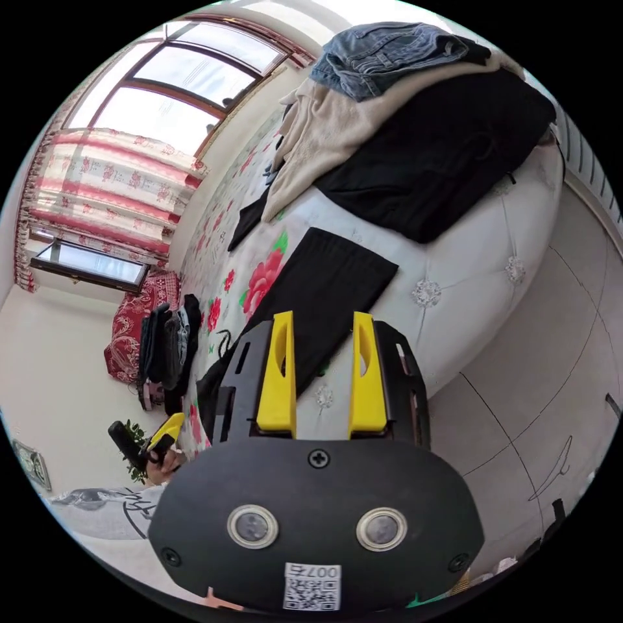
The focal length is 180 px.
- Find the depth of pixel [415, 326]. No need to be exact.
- Pixel [415, 326] sits about 24 cm away.
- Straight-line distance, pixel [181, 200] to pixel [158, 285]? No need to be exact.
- Around 108 cm.
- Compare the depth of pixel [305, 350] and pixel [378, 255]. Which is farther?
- Pixel [305, 350], by depth.
